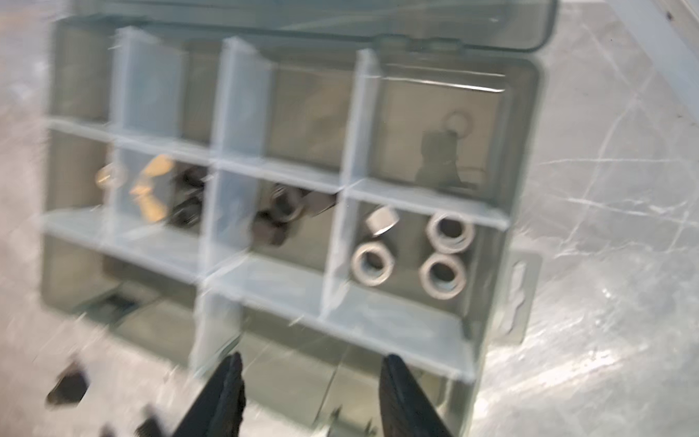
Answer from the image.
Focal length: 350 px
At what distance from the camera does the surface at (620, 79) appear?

About 18.5 cm

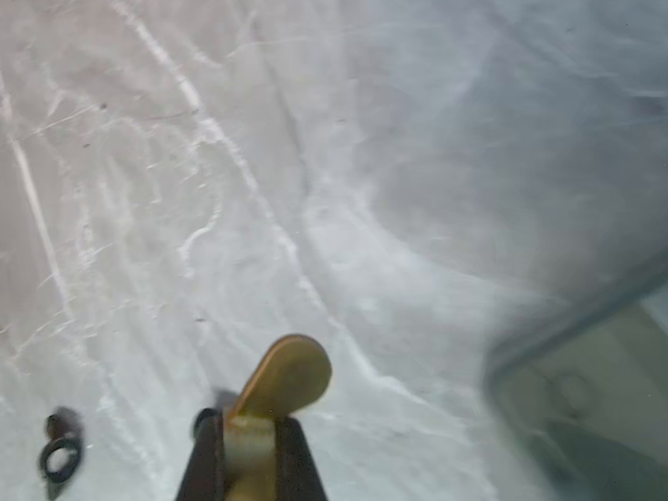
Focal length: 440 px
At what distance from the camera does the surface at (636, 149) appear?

About 19.8 cm

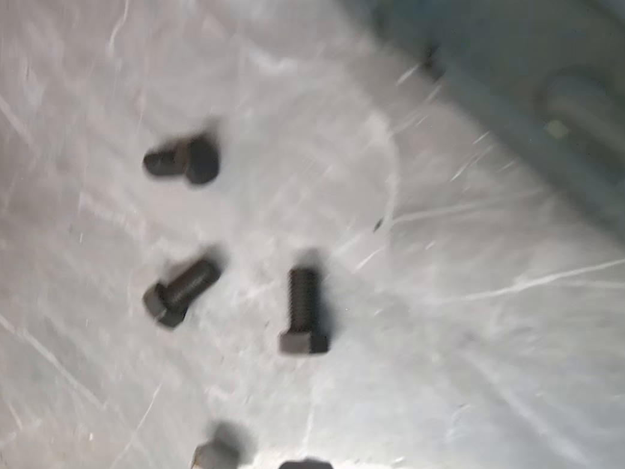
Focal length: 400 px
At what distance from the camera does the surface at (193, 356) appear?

About 23.1 cm

